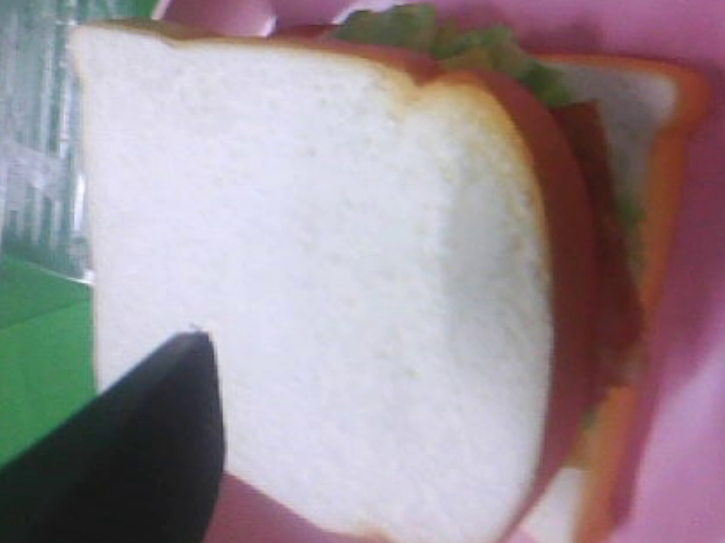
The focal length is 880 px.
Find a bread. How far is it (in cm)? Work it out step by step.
Position in the image: (363, 213)
Edges: (298, 512), (348, 46)
Size in the image = sqrt((348 - 298)^2 + (512 - 46)^2) = 469 px
True size: about 10.0 cm
Distance = focal length * true size / size in the image = 880 * 10.0 / 469 = 18.8 cm
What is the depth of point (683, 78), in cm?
18.0
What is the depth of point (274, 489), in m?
0.193
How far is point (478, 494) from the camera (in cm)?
16.3
